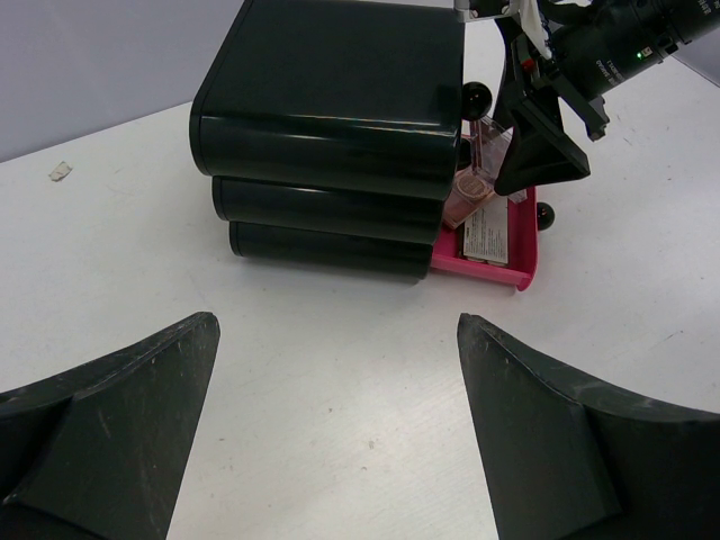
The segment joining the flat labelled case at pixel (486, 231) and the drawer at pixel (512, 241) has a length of 3 cm.
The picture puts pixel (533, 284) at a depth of 44 cm.
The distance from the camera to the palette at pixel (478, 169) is 40 cm.
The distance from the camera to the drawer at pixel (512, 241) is 45 cm.
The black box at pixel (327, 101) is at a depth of 31 cm.
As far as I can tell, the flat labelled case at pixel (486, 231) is 45 cm from the camera.
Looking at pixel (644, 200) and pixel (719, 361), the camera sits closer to pixel (719, 361).
